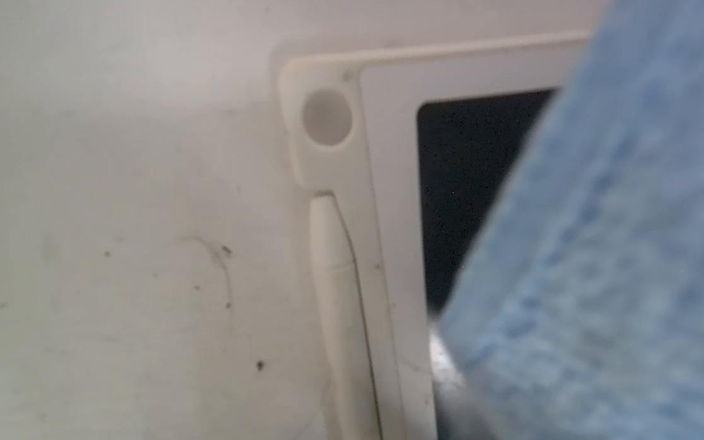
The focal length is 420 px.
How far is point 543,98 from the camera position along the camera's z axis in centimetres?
7.7

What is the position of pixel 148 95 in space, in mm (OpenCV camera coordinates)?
(-33, -18, 72)

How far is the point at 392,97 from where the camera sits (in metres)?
0.075

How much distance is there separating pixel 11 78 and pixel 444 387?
9.1 centimetres

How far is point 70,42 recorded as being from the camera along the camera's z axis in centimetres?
7.0

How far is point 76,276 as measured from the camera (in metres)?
0.077

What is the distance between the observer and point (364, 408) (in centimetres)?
8.5

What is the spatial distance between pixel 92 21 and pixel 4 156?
0.082 ft

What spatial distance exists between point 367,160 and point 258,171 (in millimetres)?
19

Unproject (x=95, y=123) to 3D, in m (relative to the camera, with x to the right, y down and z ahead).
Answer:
(-0.041, -0.014, 0.073)

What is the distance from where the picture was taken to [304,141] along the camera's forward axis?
7.5 centimetres

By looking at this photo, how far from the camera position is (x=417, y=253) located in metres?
0.080

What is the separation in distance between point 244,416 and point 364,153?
5.4 cm

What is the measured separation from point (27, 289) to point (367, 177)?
6.3cm

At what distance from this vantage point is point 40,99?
71 mm

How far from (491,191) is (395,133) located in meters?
0.021

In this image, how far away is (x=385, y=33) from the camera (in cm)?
7.3

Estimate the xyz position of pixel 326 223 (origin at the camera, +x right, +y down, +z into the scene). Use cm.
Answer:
(-0.4, 0.1, 7.8)
